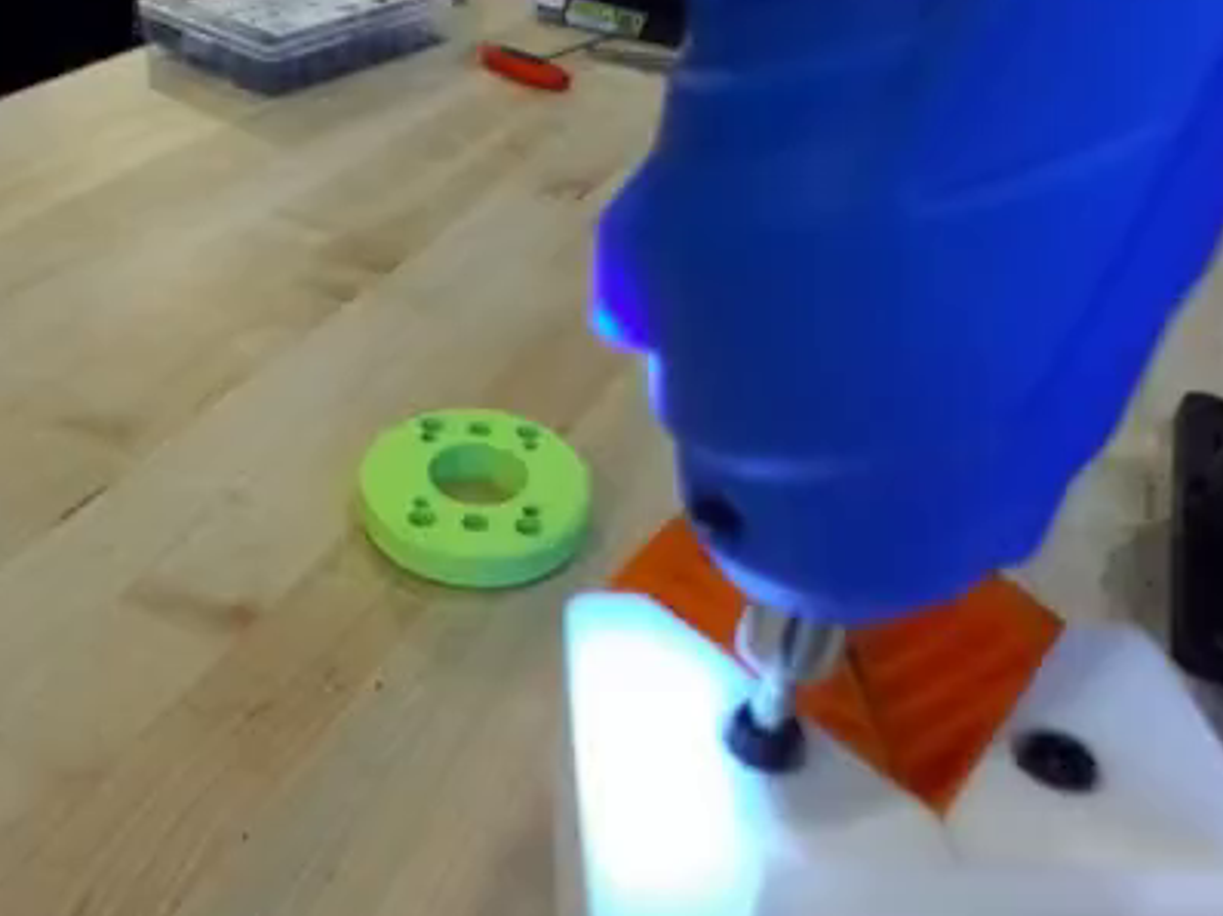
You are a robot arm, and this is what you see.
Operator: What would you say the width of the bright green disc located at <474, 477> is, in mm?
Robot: ~84 millimetres
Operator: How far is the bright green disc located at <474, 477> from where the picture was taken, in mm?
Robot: ~440 millimetres
